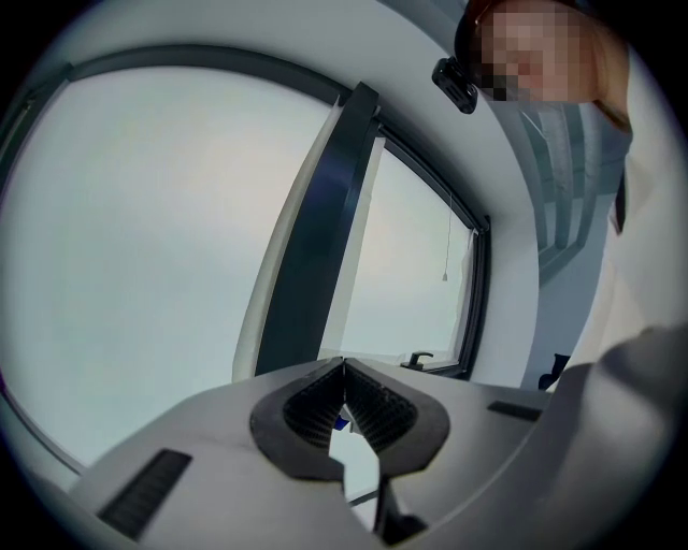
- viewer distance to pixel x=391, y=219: 20 inches
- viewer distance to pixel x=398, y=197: 21 inches
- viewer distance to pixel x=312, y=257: 11 inches
